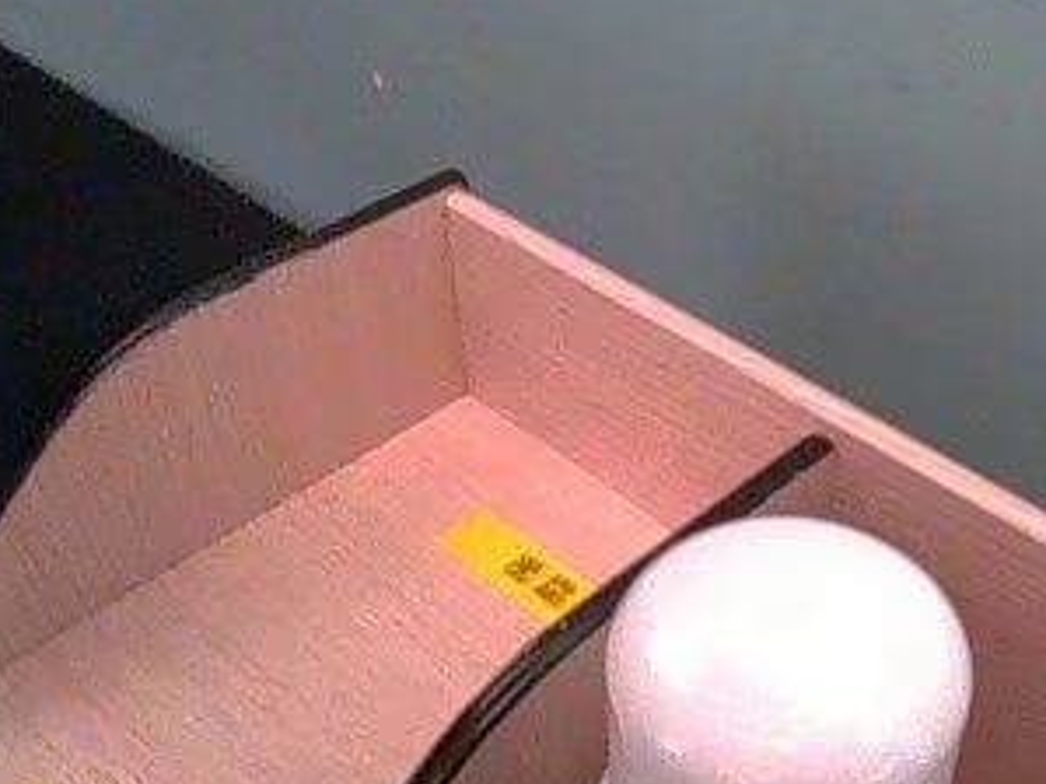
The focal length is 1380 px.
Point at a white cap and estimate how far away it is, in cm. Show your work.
Pixel: (788, 666)
Edges: (613, 724), (960, 724)
Apparent size = 960 − 613 = 347 px
True size ≈ 3.2 cm
Distance from the camera = focal length × true size ÷ apparent size = 1380 × 3.2 ÷ 347 = 12.7 cm
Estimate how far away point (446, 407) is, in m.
0.325
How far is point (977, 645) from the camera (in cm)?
24.3
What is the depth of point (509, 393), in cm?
31.6
